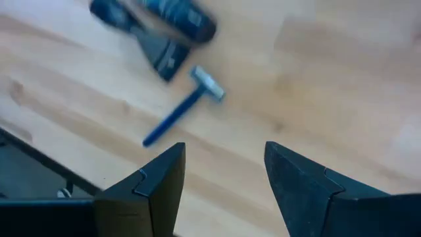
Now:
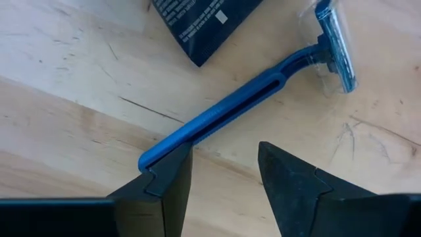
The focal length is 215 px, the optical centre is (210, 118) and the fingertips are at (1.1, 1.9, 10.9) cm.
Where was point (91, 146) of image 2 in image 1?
[128, 121]
